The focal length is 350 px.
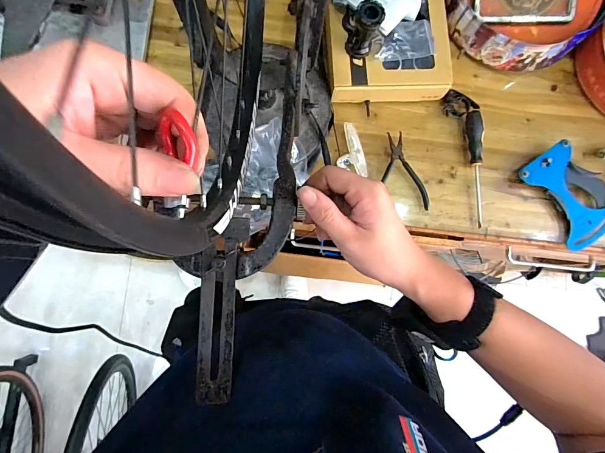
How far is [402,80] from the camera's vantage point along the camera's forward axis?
2.166ft

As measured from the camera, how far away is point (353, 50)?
2.066ft

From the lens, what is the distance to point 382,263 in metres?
0.29

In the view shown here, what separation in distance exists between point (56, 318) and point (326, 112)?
52.91 inches

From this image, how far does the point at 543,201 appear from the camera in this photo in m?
0.68

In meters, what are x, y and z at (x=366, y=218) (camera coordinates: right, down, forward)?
(0.053, -0.006, 0.287)

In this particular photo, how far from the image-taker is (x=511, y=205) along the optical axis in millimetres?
683

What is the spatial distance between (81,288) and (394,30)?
1.44 meters

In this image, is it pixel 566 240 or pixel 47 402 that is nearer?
pixel 566 240

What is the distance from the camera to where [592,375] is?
302mm

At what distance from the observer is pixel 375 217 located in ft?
0.94

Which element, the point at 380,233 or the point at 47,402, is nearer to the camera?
the point at 380,233

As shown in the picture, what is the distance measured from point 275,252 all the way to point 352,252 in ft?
0.21

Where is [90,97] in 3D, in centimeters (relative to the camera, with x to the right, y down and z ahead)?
(-9.7, -5.9, 16.0)

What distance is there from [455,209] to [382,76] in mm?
289

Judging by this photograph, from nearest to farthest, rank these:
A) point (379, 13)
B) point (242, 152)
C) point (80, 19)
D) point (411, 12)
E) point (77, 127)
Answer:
point (77, 127) < point (242, 152) < point (379, 13) < point (411, 12) < point (80, 19)

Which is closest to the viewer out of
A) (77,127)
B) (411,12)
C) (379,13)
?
(77,127)

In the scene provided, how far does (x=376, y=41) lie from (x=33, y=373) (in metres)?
1.64

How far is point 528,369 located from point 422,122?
51.8cm

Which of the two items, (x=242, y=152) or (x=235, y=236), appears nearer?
(x=235, y=236)

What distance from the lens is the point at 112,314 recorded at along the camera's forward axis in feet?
4.58

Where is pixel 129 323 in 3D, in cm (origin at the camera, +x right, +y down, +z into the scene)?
(-69.7, 39.5, 140.9)

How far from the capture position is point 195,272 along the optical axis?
0.949 feet
